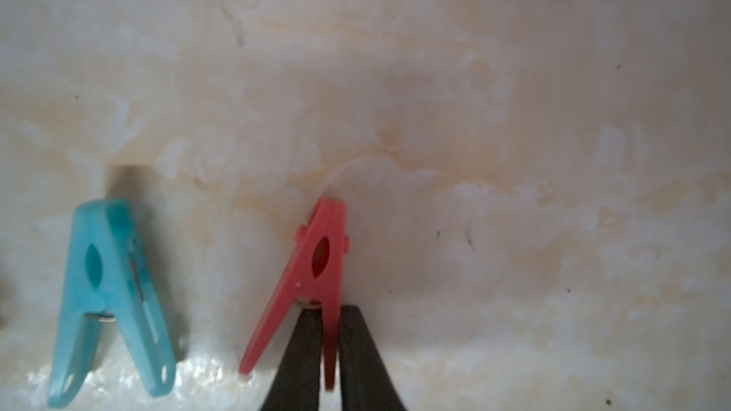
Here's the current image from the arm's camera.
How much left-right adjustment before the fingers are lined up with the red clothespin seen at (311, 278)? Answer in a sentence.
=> The TCP must translate sideways to align with the red clothespin seen at (311, 278), by 5mm to the left.
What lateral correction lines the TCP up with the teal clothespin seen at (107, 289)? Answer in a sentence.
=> The TCP must translate sideways to align with the teal clothespin seen at (107, 289), by 60mm to the left.
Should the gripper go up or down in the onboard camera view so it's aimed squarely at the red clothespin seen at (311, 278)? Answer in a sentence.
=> Going by the hand-eye camera, the hand must shift toward the red clothespin seen at (311, 278) up.
